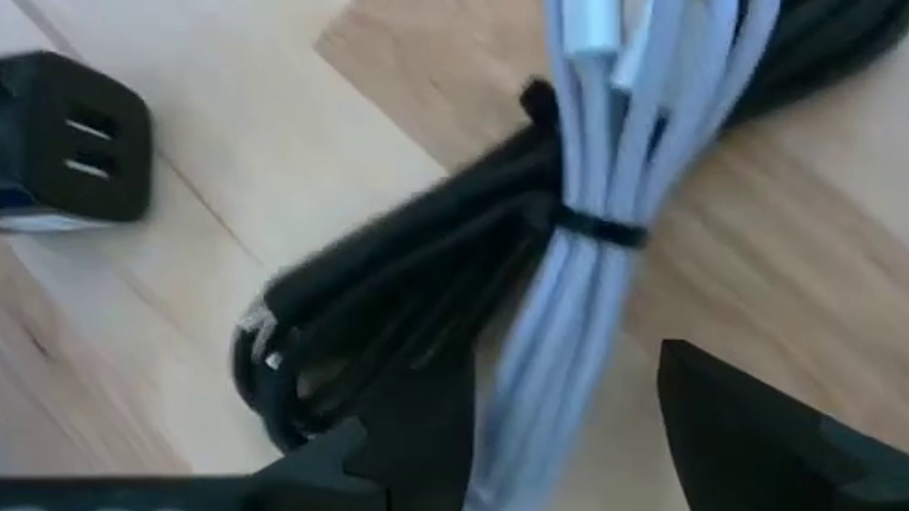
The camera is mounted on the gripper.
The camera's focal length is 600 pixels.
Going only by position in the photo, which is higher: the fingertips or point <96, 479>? The fingertips
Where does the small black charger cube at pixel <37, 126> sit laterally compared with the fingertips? 0.106 metres to the left
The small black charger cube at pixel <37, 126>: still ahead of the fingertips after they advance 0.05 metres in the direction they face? No
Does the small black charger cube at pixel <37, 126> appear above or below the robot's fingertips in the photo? Above
